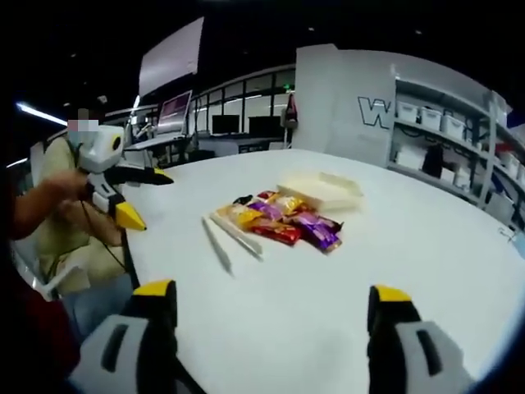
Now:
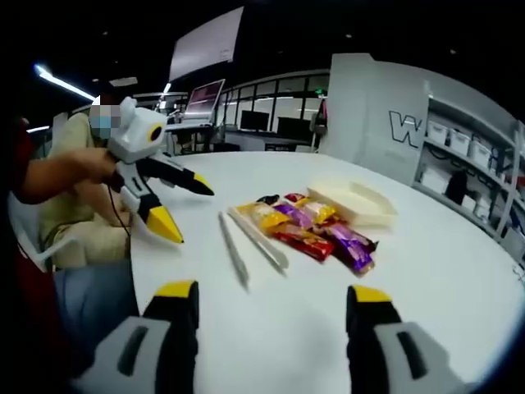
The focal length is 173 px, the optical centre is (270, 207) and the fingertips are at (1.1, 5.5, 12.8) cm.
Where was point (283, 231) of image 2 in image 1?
[257, 224]
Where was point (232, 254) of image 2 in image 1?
[216, 250]
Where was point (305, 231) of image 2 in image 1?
[276, 222]
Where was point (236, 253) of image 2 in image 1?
[220, 248]
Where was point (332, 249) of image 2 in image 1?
[300, 234]
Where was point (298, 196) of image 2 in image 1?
[269, 193]
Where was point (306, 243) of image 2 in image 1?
[277, 232]
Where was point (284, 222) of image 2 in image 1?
[257, 217]
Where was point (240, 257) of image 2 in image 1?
[223, 250]
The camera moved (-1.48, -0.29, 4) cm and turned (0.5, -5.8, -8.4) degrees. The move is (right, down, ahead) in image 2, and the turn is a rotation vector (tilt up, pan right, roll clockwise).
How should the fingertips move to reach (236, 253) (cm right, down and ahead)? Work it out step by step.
Match in image 1: (220, 248)
Lens distortion: small
Without the rotation = (220, 248) rotated by (-0.5, 5.8, 8.4) degrees = (233, 242)
Disparity in y = 242 - 253 = -11 px
Pixels from centre = 242 - 207 = 35 px
Depth = (focal length · move down - pixels from centre · move ahead) / disparity = (173 · (-0.29) - 35 · 4) / (-11) = (-50.17 - 140) / (-11) = -190.17 / (-11) = 17.3 cm
Right of the camera ≈ -3.5 cm
Down from the camera ≈ 4.8 cm
Offset = (right, down, depth) - fingertips = (-3.5, 4.8, 17.3) - (1.1, 5.5, 12.8) = (-4.6, -0.7, 4.5) cm
Between the fingers? no
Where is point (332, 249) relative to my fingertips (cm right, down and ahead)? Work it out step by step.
Match in image 1: (300, 234)
Lens distortion: too large to triangulate
Depth by eye ≈ 19.5 cm
Right of the camera ≈ 7.5 cm
Down from the camera ≈ 5.0 cm
Offset = (right, down, depth) - fingertips = (7.5, 5.0, 19.5) - (1.1, 5.5, 12.8) = (6.4, -0.5, 6.7) cm
Between the fingers? no
